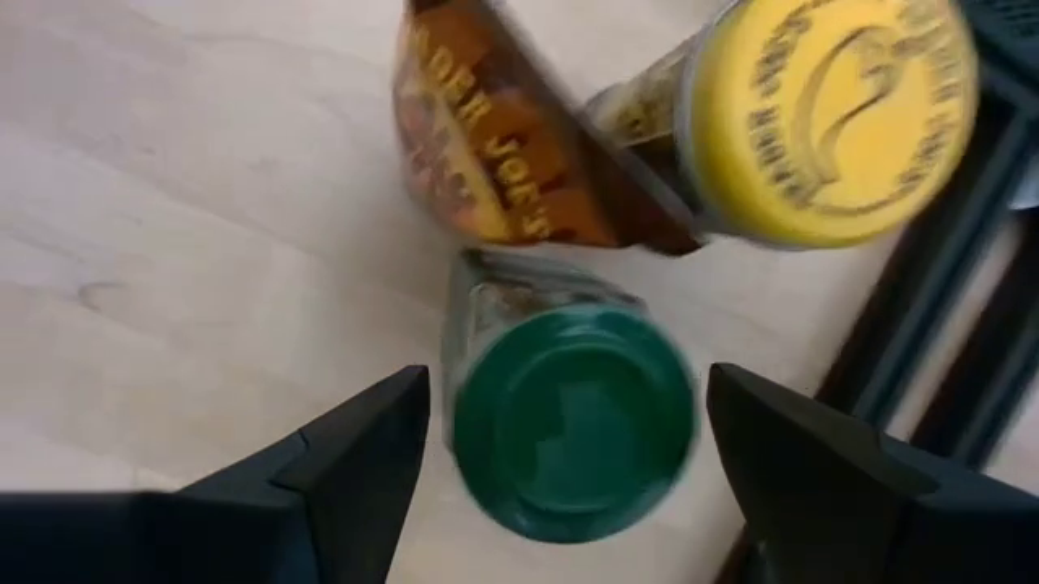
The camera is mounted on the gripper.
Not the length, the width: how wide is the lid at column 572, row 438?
4.2 cm

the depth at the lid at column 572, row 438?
8.9 cm

